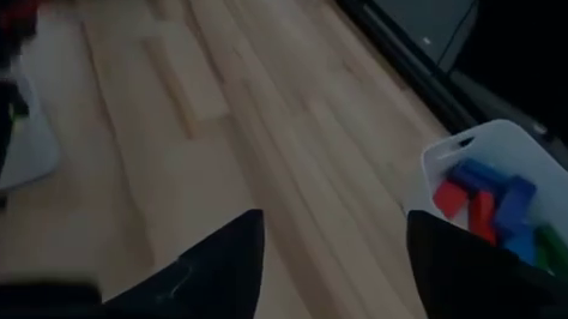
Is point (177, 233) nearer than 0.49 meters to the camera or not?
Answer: Yes.
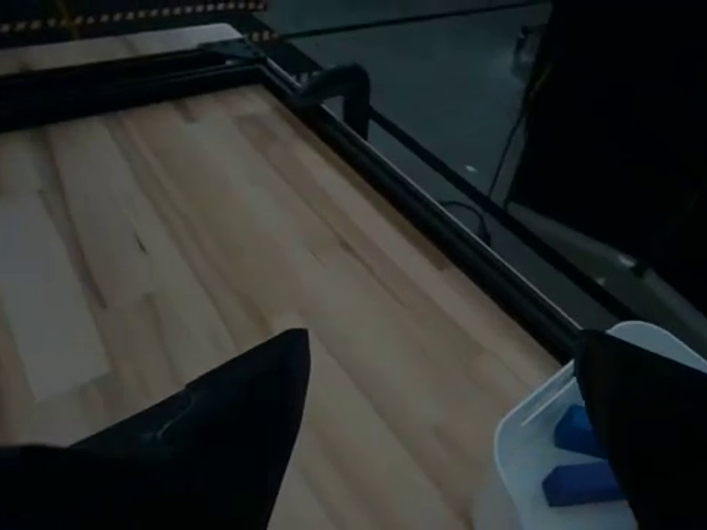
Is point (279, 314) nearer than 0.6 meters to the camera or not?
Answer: Yes.
